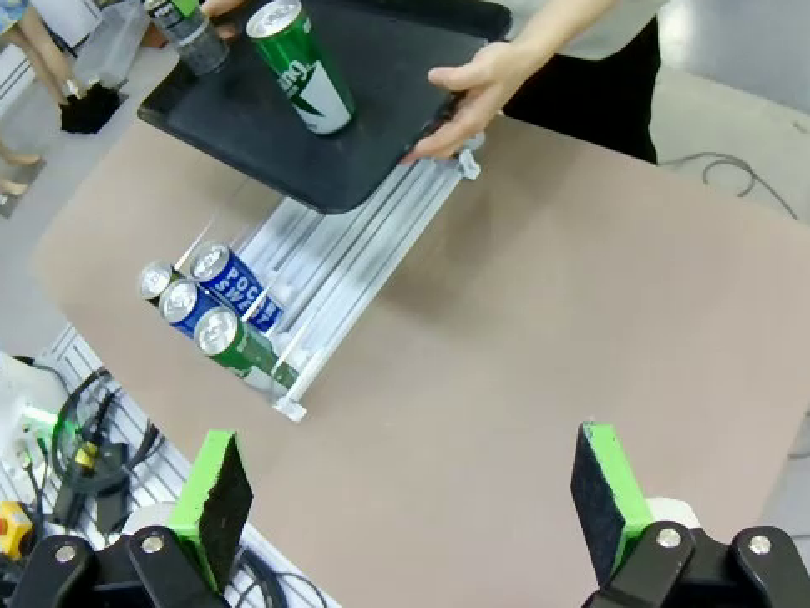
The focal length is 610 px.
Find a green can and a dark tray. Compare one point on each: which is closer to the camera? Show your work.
Green can: at (279, 29), depth ≈ 50.9 cm
Dark tray: at (383, 32), depth ≈ 66.5 cm
Depths: 50.9 < 66.5
Closer to the camera: green can
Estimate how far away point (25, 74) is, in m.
3.55
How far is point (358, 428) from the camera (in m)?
0.63
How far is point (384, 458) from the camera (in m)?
0.60
